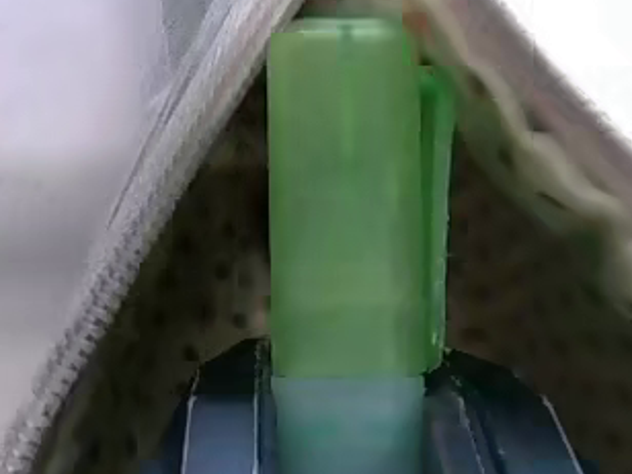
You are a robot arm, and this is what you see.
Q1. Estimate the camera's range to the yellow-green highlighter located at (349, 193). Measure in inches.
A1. 3.2 inches

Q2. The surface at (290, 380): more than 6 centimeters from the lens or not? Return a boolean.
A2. true

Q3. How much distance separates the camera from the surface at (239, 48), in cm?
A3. 8.5 centimeters

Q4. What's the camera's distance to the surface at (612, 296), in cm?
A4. 8.5 centimeters

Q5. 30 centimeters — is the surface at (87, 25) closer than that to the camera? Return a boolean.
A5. true

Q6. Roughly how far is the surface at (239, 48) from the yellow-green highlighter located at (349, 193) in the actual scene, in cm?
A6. 1.9 centimeters

